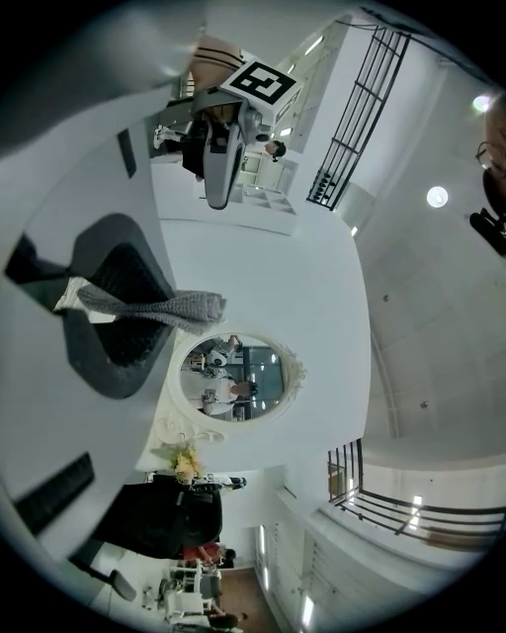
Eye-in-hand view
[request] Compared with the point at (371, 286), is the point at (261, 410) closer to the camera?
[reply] Yes.
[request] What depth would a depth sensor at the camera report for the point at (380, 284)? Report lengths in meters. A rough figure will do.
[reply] I'd estimate 3.9 meters.
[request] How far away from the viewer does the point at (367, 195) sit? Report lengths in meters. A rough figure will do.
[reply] The camera is 3.2 meters from the point at (367, 195).
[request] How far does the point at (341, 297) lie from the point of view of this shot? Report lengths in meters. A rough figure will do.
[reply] Somewhere near 1.2 meters.
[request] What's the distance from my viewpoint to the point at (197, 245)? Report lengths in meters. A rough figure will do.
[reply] Somewhere near 1.2 meters.
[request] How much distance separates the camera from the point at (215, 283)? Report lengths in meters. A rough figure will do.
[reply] Depth: 1.0 meters.
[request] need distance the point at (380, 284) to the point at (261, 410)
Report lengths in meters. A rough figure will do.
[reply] I'd say 5.4 meters.
